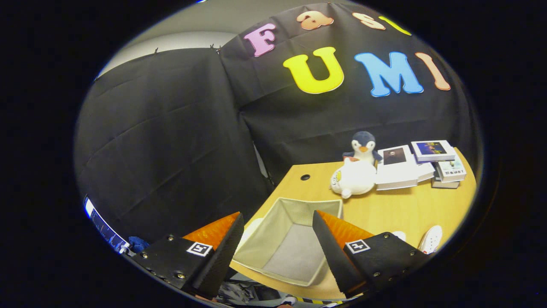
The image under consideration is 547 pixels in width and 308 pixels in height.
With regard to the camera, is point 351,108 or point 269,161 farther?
point 269,161

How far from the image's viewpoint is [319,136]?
82.5 cm

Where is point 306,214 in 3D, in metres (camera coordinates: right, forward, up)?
(0.085, 0.374, -0.184)

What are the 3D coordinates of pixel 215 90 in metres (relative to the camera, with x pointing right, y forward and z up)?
(-0.422, 0.777, 0.533)

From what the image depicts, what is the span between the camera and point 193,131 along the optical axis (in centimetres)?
69.2

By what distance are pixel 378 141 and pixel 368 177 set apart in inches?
15.24

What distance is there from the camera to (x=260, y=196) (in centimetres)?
111.0

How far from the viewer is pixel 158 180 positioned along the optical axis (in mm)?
514

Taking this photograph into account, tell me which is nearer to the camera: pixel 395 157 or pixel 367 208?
pixel 367 208

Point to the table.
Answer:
(397, 209)

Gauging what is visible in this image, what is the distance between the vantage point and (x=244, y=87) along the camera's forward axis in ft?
2.819

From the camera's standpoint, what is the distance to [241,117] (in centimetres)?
98.4

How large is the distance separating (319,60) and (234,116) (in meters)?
0.707

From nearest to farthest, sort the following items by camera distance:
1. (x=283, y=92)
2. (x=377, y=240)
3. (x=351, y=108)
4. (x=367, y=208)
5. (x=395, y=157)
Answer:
(x=377, y=240) → (x=367, y=208) → (x=395, y=157) → (x=351, y=108) → (x=283, y=92)

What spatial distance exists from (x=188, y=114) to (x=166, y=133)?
18.8 centimetres

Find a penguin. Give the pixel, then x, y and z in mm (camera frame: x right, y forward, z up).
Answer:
(363, 145), at (343, 484, 63)

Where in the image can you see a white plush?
(354, 179)

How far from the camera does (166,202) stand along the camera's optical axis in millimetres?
536

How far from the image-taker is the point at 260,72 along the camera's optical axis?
2.471 feet

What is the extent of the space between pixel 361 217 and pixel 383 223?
8.7cm
